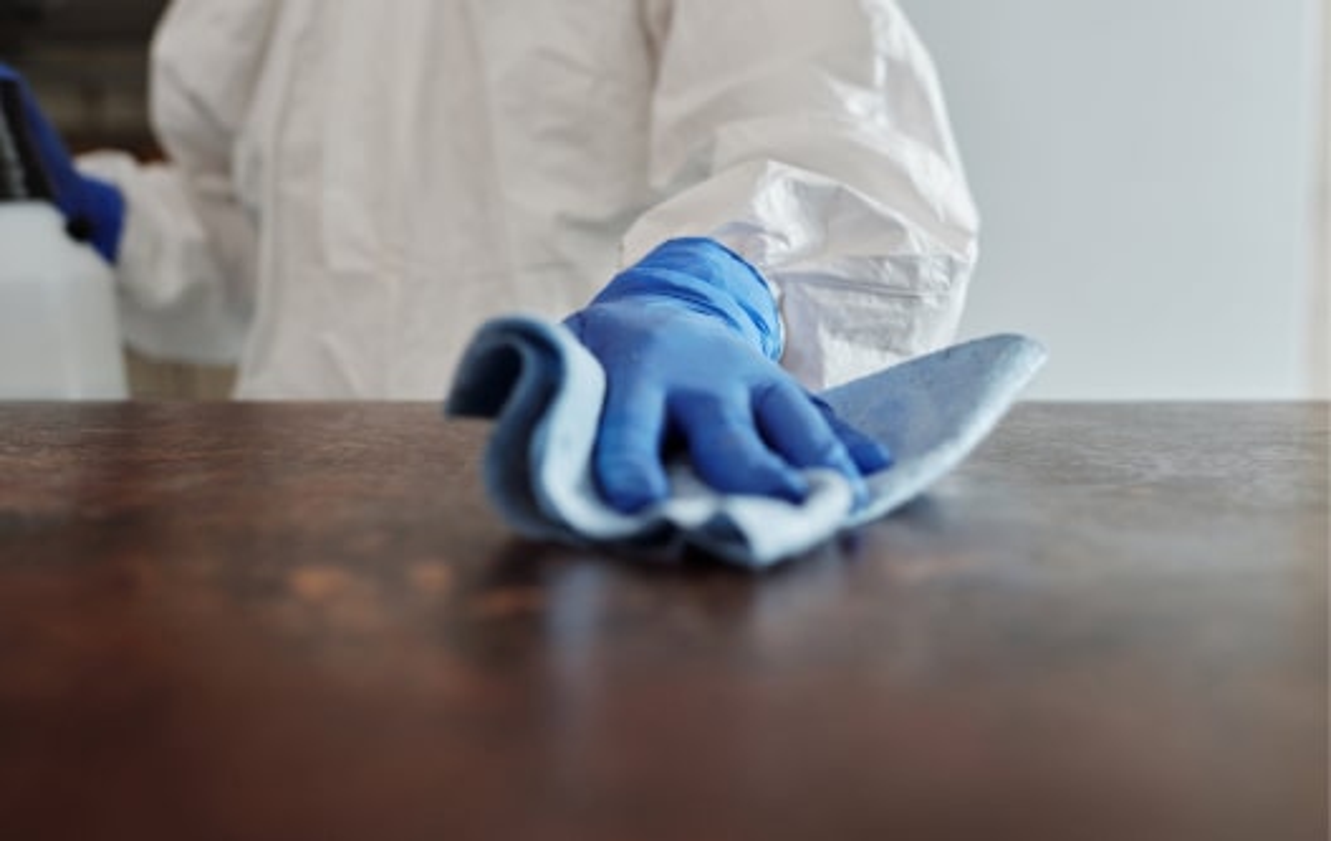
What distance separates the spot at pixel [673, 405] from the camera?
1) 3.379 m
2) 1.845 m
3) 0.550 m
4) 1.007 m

4

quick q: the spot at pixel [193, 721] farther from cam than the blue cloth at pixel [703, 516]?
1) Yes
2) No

2

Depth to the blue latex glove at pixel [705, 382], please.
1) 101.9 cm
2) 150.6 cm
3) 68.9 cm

1

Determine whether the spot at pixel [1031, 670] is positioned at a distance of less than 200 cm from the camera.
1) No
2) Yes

2

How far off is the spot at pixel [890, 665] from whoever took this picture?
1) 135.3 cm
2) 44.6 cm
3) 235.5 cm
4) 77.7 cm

4

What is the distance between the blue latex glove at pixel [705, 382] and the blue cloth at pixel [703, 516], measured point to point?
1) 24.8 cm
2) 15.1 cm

2

